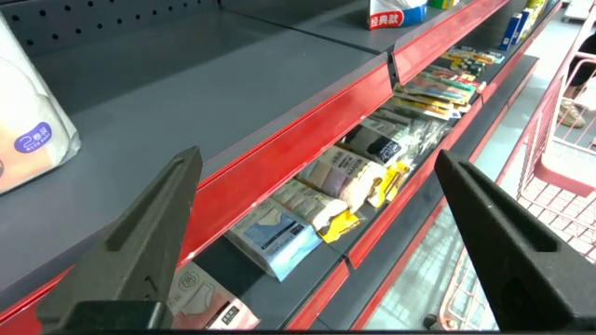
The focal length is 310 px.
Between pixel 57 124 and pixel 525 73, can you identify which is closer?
pixel 57 124

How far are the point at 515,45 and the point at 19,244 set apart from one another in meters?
1.817

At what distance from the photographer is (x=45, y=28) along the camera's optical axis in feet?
1.170

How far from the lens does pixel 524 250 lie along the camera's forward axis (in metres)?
0.080

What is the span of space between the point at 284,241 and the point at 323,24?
40.2 cm

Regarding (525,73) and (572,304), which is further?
(525,73)

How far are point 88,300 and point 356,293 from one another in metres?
0.998

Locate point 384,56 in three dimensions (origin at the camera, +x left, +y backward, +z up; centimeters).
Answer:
(-9.4, -33.5, 12.8)

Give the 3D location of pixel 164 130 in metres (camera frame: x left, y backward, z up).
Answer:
(0.109, -0.247, 0.034)

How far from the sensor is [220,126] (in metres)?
0.246

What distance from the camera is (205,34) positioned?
415 mm

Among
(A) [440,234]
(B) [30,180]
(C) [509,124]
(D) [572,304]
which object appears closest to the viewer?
(D) [572,304]

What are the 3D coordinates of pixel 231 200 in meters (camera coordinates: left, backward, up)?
(0.049, -0.223, -0.021)

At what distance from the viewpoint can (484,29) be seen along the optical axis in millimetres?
1482

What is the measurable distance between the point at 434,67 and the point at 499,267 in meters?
1.331

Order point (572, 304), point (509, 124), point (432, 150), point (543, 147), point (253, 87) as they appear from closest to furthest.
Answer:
point (572, 304) < point (253, 87) < point (543, 147) < point (432, 150) < point (509, 124)

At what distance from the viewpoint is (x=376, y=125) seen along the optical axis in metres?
0.806

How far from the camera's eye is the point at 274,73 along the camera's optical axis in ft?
1.033

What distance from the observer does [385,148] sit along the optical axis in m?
0.739

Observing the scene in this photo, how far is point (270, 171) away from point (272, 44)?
0.206 m

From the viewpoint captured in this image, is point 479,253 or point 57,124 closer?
point 479,253

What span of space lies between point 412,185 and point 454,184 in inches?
28.45

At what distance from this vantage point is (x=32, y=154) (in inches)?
7.86
